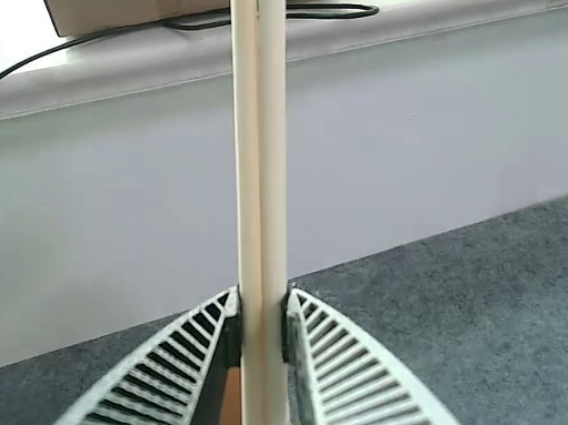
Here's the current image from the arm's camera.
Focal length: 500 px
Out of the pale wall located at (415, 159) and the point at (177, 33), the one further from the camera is the pale wall located at (415, 159).
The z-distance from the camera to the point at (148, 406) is 9 centimetres.
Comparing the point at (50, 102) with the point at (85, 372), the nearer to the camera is the point at (50, 102).
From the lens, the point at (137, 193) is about 38 centimetres away.
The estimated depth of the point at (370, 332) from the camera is 45 centimetres.
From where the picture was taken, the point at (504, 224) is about 56 centimetres away.
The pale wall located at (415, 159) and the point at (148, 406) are 41 centimetres apart.
